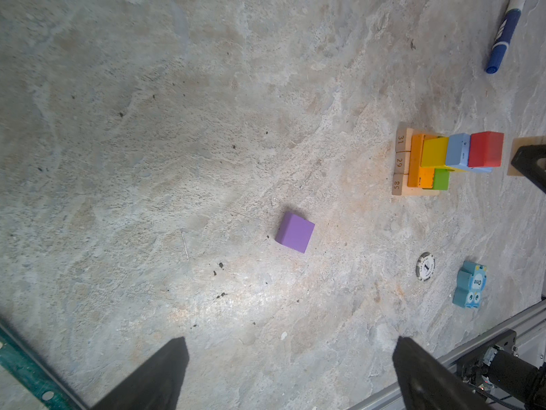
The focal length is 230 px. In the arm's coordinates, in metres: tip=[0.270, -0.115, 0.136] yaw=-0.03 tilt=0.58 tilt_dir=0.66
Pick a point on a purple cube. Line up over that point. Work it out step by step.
Purple cube: at (296, 228)
Going straight down, the gripper lands at: (224, 263)
Error right in the picture ≈ 0.066 m
Error up in the picture ≈ 0.028 m
Picture right, in the arm's axes = (cos(yaw), sin(yaw)) = (cos(-0.03), sin(-0.03)) = (1.000, -0.030)
Picture up, in the arm's axes = (-sin(yaw), cos(yaw)) = (0.030, 1.000)
Move = error right * picture right + error up * picture up = 0.066 * (1.000, -0.030) + 0.028 * (0.030, 1.000) = (0.067, 0.026) m
Goal = tip + move = (0.270, -0.115) + (0.067, 0.026) = (0.337, -0.089) m
Distance to move = sqrt(0.067^2 + 0.026^2) = 0.072 m
Lined up already (within 0.02 m)? 0.072 >= 0.02, so no
